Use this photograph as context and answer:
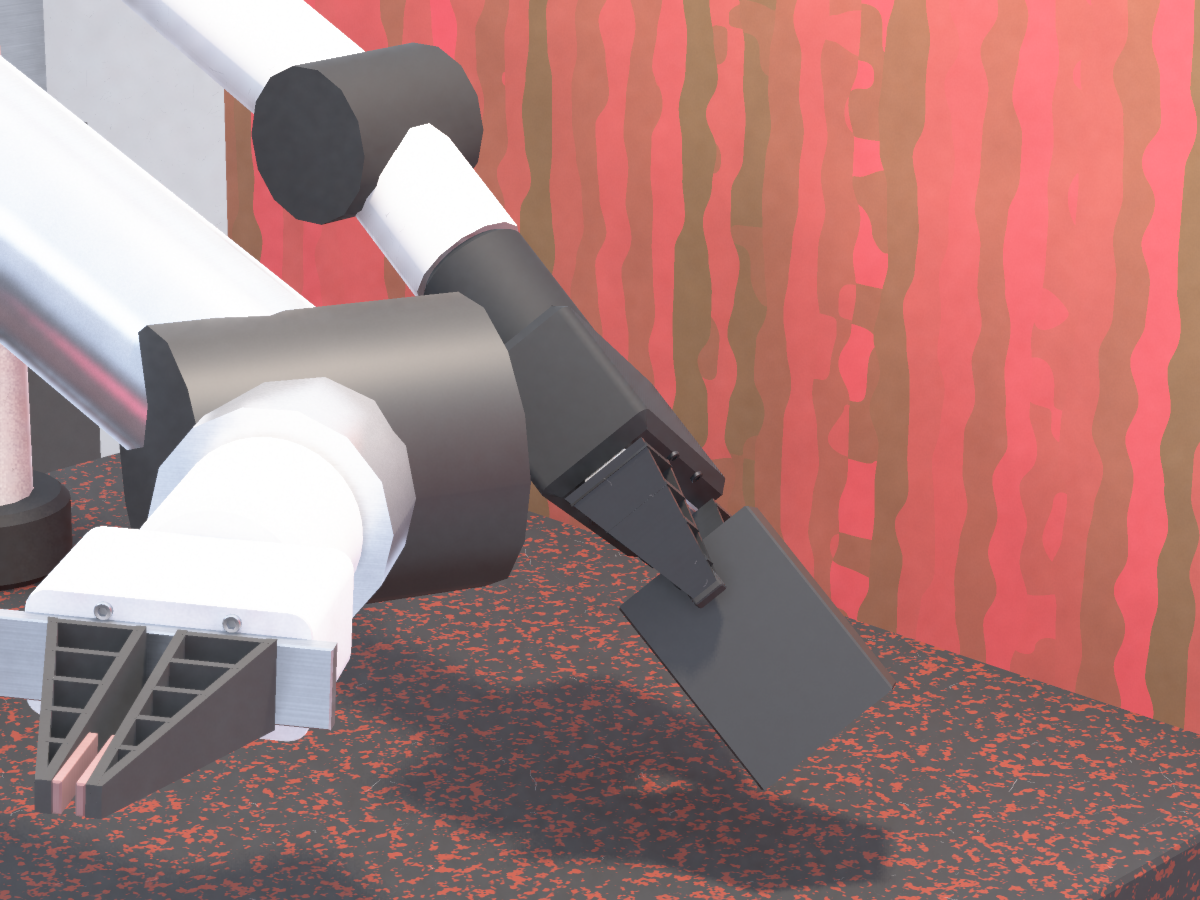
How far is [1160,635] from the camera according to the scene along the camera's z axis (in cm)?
121.1

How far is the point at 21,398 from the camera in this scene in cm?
134.1

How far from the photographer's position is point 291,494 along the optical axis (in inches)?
33.53

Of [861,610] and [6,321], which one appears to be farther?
[861,610]

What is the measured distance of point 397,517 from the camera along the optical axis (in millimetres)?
903

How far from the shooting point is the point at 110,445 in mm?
3900

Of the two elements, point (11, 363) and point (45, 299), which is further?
point (11, 363)

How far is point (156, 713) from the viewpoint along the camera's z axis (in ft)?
2.46

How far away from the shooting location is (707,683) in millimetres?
1060

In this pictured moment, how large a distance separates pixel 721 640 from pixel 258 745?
22.2 centimetres

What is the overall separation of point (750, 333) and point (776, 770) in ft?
1.04

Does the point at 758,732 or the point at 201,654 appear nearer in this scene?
the point at 201,654

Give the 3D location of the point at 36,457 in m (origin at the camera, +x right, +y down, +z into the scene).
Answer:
(-0.312, 0.004, 1.683)

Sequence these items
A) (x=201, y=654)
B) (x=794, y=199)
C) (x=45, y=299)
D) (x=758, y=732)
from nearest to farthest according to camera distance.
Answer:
(x=201, y=654) < (x=45, y=299) < (x=758, y=732) < (x=794, y=199)

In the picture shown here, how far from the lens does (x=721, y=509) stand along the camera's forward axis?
1136 mm

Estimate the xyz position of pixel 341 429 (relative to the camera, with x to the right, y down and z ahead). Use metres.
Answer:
(-0.076, -0.006, 0.892)

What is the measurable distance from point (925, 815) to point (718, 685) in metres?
0.12

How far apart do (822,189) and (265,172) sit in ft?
0.83

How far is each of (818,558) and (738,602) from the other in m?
0.27

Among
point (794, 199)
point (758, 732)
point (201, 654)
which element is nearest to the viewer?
point (201, 654)

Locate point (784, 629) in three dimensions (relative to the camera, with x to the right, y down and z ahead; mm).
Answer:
(64, 62, 1057)

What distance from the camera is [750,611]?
1059mm

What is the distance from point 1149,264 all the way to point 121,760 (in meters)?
0.58
